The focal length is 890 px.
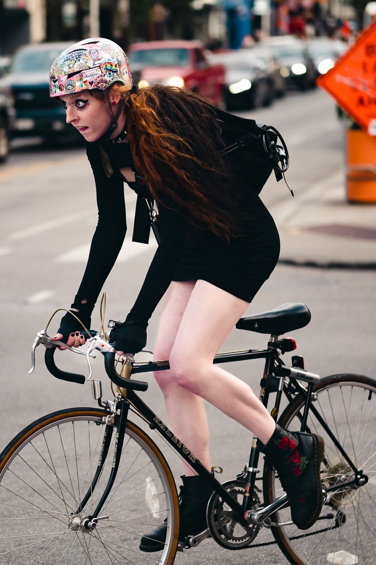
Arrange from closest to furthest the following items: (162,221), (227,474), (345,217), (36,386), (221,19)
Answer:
1. (162,221)
2. (227,474)
3. (36,386)
4. (345,217)
5. (221,19)

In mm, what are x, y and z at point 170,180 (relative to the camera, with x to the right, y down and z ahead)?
(-55, -321, 2814)

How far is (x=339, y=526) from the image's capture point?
3379 mm

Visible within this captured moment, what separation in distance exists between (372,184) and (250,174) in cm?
986

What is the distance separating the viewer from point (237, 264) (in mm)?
3031

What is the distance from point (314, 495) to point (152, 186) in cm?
123

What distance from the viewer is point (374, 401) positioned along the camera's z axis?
3412 millimetres

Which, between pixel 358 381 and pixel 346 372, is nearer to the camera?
pixel 358 381

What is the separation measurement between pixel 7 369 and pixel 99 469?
3096mm

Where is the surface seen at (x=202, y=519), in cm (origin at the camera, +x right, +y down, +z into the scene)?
(5, 83, 313)

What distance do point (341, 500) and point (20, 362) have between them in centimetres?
316

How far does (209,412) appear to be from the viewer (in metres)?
5.10

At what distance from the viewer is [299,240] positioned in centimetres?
1033

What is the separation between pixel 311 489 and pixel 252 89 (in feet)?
84.7

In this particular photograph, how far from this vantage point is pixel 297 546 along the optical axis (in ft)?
10.7

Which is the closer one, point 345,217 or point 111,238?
point 111,238

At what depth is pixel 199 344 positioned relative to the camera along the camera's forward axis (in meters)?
2.94

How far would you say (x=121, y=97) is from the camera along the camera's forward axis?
2.87m

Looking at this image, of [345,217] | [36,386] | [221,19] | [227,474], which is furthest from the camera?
[221,19]

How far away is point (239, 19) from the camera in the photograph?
62969 mm

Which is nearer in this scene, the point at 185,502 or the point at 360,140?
the point at 185,502

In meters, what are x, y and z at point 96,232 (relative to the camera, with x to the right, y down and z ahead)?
(-0.32, -0.17, 3.12)

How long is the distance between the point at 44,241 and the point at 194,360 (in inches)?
302
